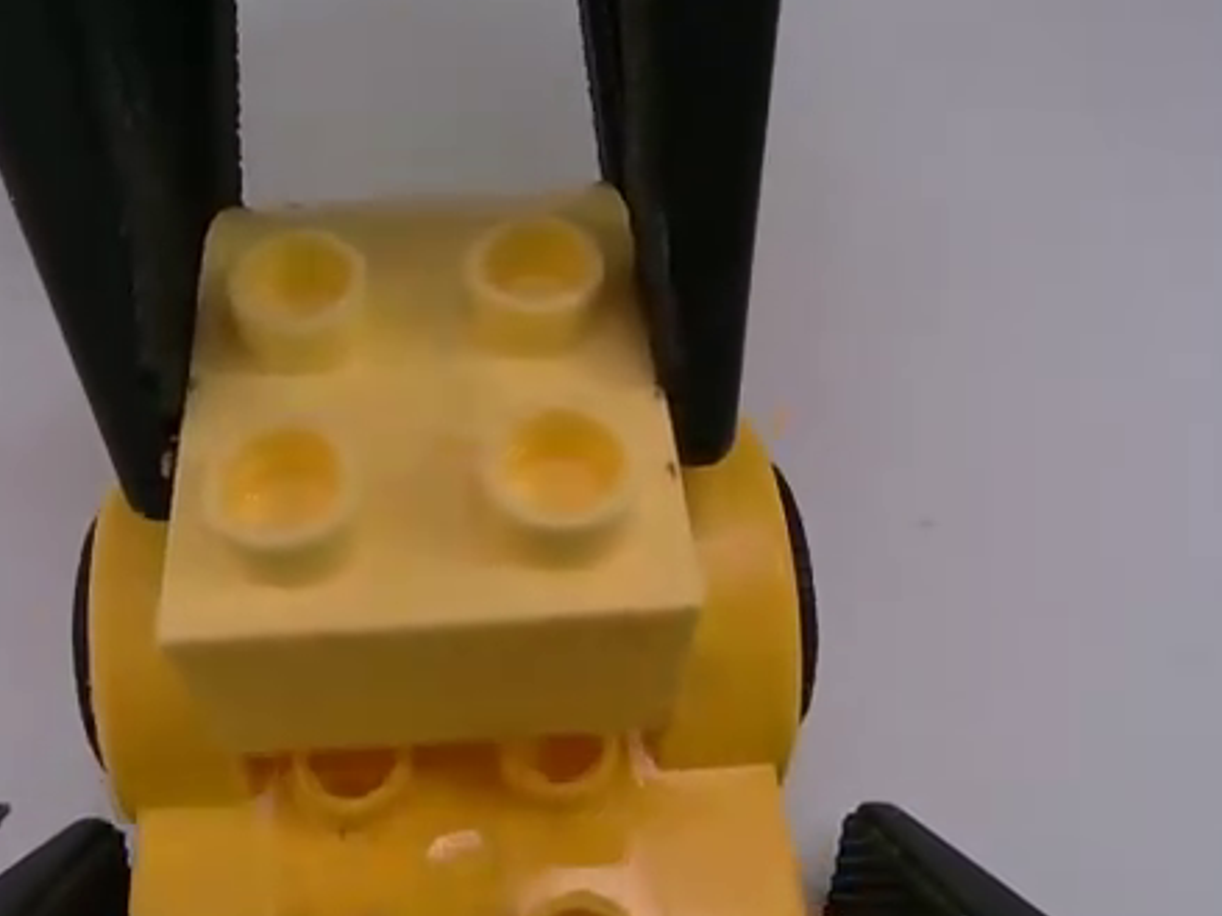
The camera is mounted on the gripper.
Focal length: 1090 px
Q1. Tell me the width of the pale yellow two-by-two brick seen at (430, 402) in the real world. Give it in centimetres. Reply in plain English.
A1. The physical width of the pale yellow two-by-two brick seen at (430, 402) comes out to 3.2 centimetres.

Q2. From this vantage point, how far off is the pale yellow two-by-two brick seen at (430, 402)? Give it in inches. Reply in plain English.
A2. From the lens, the pale yellow two-by-two brick seen at (430, 402) is about 2.9 inches away.

